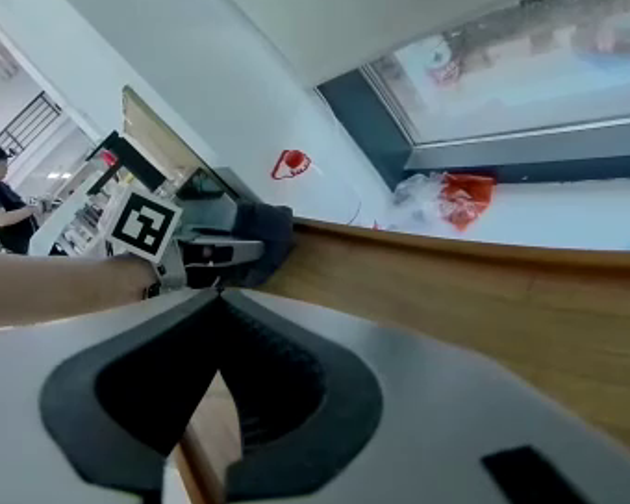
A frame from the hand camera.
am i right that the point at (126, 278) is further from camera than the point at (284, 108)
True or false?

false

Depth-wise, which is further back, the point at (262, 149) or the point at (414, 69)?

point at (414, 69)

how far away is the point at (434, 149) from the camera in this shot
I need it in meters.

0.654

